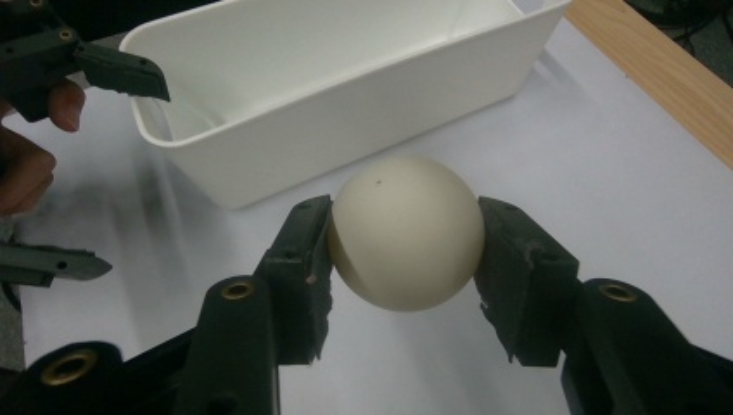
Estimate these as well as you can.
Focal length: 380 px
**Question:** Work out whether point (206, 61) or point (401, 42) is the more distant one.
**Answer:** Point (401, 42) lies farther out.

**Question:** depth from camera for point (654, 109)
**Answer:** It's 12.2 in away.

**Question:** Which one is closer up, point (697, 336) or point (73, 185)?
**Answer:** Point (697, 336), by the look of it.

